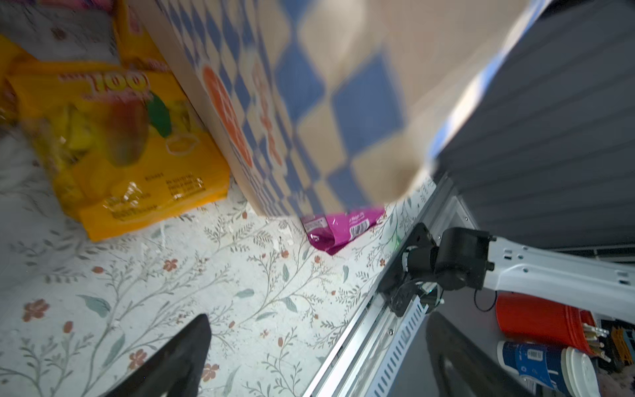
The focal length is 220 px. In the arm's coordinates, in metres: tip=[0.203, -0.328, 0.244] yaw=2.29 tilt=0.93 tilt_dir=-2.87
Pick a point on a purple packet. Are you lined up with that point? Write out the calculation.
Purple packet: pixel (340, 227)
Where the gripper would land if lowered vertically: (224, 299)
Error right in the image ≈ 0.138 m
Error up in the image ≈ 0.088 m
Image right, in the arm's axes = (cos(yaw), sin(yaw)) = (cos(2.29), sin(2.29)) = (-0.659, 0.752)
Image up, in the arm's axes = (-sin(yaw), cos(yaw)) = (-0.752, -0.659)
Move = error right × image right + error up × image up = 0.138 × (-0.659, 0.752) + 0.088 × (-0.752, -0.659) = (-0.157, 0.046) m
Goal = tip + move = (0.203, -0.328) + (-0.157, 0.046) = (0.046, -0.282) m
Distance to move = √((-0.157)² + 0.046²) = 0.164 m
Lined up (within 0.02 m)? 0.164 ≥ 0.02, so no
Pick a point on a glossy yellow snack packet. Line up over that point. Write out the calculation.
Glossy yellow snack packet: pixel (131, 144)
Where the gripper would land if lowered vertically: (224, 299)
Error right in the image ≈ -0.111 m
Error up in the image ≈ 0.132 m
Image right, in the arm's axes = (cos(yaw), sin(yaw)) = (cos(2.29), sin(2.29)) = (-0.659, 0.752)
Image up, in the arm's axes = (-sin(yaw), cos(yaw)) = (-0.752, -0.659)
Move = error right × image right + error up × image up = -0.111 × (-0.659, 0.752) + 0.132 × (-0.752, -0.659) = (-0.026, -0.170) m
Goal = tip + move = (0.203, -0.328) + (-0.026, -0.170) = (0.177, -0.498) m
Distance to move = √((-0.026)² + (-0.170)²) = 0.172 m
Lined up before moving (within 0.02 m)? 0.172 ≥ 0.02, so no
